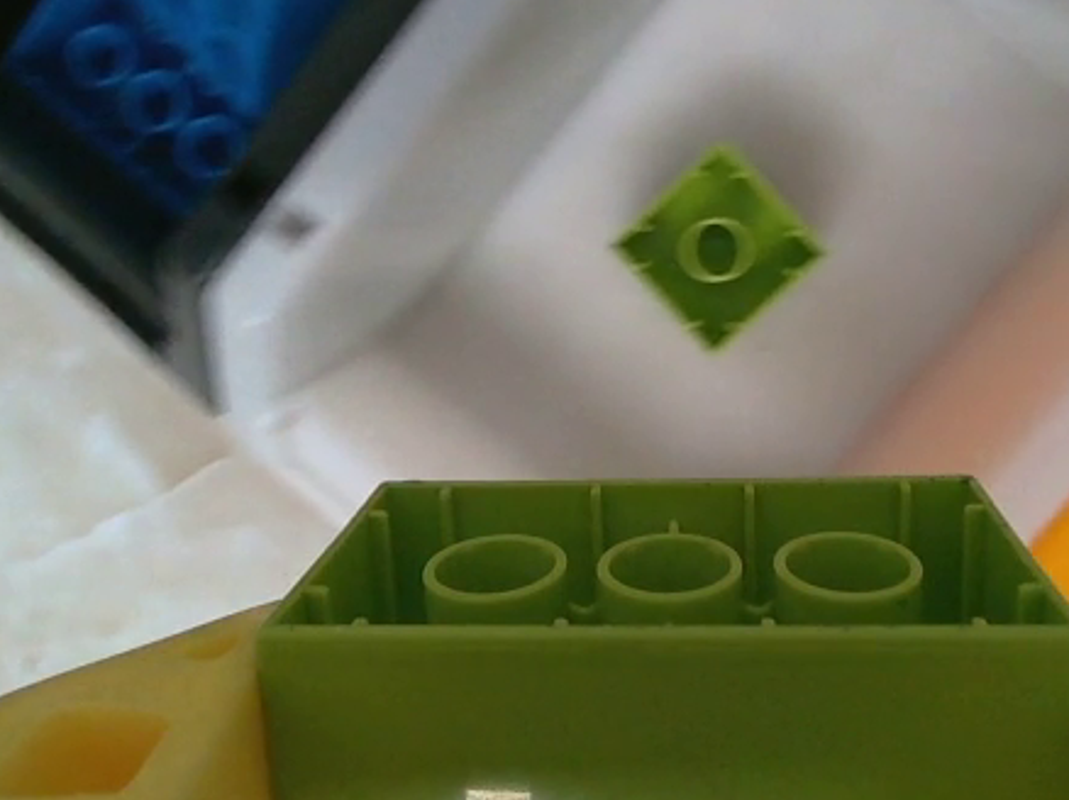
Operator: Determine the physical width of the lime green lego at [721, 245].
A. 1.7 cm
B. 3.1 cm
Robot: B.
